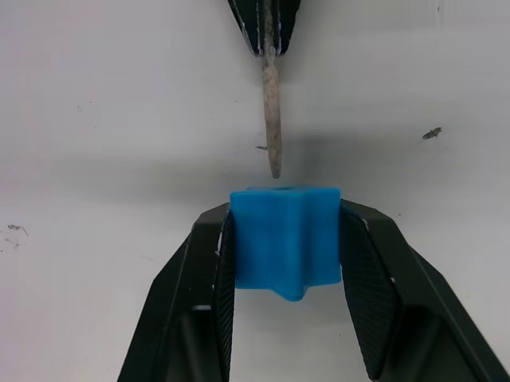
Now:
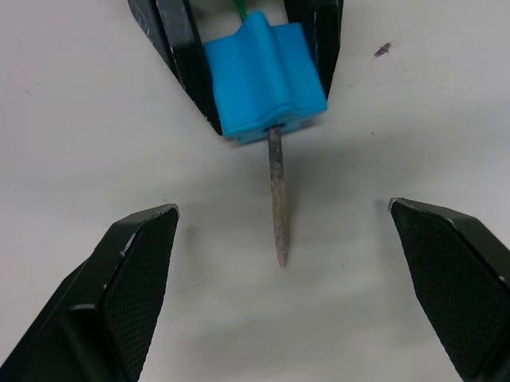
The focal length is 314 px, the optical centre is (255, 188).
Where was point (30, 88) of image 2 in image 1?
[81, 102]
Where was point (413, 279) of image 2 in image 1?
on the gripper
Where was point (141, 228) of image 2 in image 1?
on the gripper
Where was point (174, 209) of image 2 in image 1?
on the gripper
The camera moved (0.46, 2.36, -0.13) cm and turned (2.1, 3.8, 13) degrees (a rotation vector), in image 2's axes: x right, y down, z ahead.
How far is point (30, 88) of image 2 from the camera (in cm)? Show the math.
Match in image 1: (81, 102)
Lens distortion: small
Corrected for the turn = (81, 102) rotated by (-2.1, -3.8, -13) degrees = (40, 156)
Shift in y = 156 − 88 = 68 px
Pixels from centre = 156 − 188 = -32 px
Depth = (focal length × move down − pixels from centre × move ahead) ÷ shift = (314 × 2.36 − (-32) × (-0.13)) ÷ 68 = (741.04 − 4.16) ÷ 68 = 736.88 ÷ 68 = 10.8 cm
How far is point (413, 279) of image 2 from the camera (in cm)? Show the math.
Match in image 1: it moves with the camera, so can't triangulate
Estimated depth ≈ 9.0 cm
